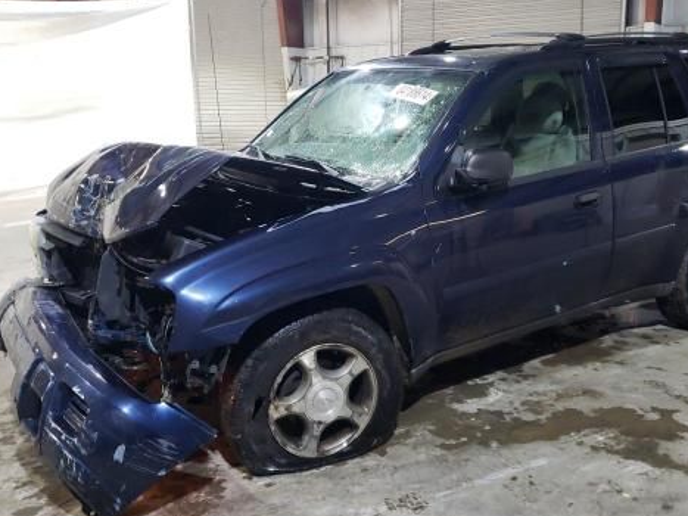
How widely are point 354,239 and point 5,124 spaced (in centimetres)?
659

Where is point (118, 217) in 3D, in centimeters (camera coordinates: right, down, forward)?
(-83, -15, 271)

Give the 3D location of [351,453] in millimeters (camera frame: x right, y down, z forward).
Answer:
(30, 779, 2878)

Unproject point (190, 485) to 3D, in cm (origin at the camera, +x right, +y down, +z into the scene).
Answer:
(-58, 86, 275)

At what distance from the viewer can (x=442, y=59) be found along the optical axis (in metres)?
3.43

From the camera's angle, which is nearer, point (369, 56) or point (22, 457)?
point (22, 457)

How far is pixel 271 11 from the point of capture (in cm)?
1340

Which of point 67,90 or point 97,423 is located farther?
point 67,90

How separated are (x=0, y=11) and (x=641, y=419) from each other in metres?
7.33

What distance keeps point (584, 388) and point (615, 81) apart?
1.51 meters

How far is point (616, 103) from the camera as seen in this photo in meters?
3.51

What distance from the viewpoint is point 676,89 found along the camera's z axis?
12.7 feet

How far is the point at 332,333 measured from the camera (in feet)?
8.84

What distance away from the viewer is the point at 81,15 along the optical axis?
798 cm

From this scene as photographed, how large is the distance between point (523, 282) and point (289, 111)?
1642 millimetres

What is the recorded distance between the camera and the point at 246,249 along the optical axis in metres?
2.53

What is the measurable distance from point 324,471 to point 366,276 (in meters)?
0.78

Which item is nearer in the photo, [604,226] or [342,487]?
[342,487]

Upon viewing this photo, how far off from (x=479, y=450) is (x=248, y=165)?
4.86 feet

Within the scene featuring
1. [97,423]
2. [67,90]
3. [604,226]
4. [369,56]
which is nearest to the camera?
[97,423]

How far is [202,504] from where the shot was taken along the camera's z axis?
2609 millimetres

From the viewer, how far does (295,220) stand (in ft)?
8.67

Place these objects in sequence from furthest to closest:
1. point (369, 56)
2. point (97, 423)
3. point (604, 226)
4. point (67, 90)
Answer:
point (369, 56) > point (67, 90) > point (604, 226) > point (97, 423)
